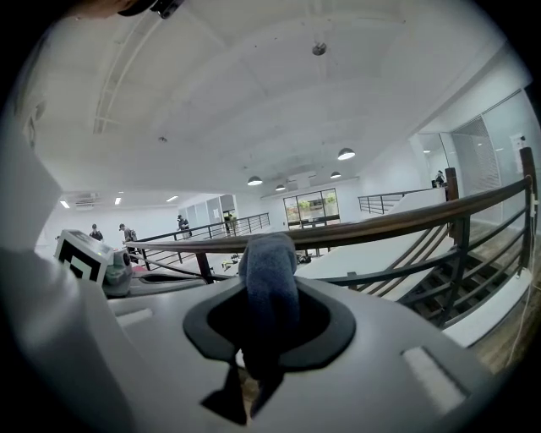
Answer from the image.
Query: what depth is the spot at pixel <354, 251> at
[feet]
Result: Approximately 5.5 ft.
Query: Let me know the depth of the spot at pixel <303, 155>. [feet]
Result: Roughly 16.9 ft from the viewpoint.
Query: Say how far the spot at pixel <388, 203> is from the spot at pixel <310, 145>. [feet]
Result: 11.5 ft
Query: Assess if the spot at pixel <388, 203> is at a larger distance from the camera than the spot at pixel <321, 273>.
Result: Yep
Query: Compute the norm of the vector from the spot at pixel <321, 273> to the spot at pixel <235, 133>. [feet]
Result: 13.1 ft
